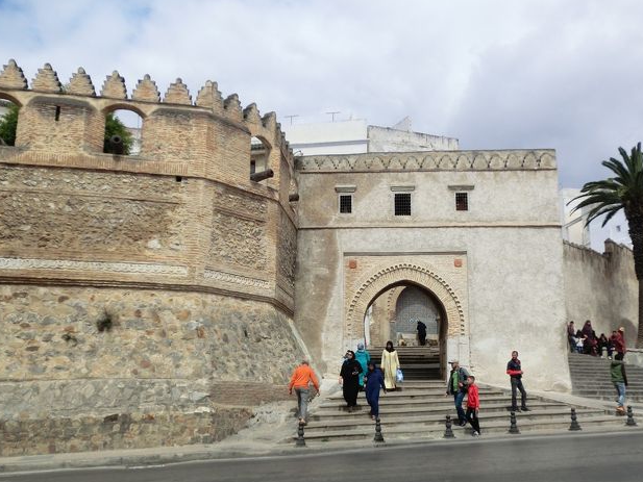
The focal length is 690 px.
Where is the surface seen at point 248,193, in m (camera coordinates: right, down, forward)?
(-1.66, -1.09, 15.57)

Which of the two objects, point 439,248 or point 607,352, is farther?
point 607,352

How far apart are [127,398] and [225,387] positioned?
6.07 ft

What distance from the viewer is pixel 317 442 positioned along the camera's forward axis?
474 inches

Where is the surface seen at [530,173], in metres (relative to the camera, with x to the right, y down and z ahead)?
(5.67, -1.84, 18.53)

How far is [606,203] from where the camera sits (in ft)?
86.2

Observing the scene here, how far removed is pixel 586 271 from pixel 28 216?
22277 mm

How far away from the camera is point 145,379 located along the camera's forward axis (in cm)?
1260

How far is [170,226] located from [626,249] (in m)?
23.7

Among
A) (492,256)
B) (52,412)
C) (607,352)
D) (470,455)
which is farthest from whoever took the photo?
(607,352)

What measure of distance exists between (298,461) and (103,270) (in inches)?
238

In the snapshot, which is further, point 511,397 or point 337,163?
point 337,163

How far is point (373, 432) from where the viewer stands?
12613 mm

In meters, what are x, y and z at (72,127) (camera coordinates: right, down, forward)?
(-5.16, -2.35, 14.24)

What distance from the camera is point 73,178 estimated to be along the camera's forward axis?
13998 mm

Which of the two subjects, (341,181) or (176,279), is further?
(341,181)

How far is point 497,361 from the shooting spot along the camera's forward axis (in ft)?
57.4

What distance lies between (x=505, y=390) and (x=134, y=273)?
891 centimetres

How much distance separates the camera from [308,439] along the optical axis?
12.3 m

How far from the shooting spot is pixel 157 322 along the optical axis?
13.4 metres

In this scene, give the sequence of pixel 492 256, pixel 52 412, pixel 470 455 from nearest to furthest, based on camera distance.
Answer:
pixel 470 455, pixel 52 412, pixel 492 256

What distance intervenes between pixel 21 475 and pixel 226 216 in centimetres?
692

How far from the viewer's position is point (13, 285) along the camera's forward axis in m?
13.1
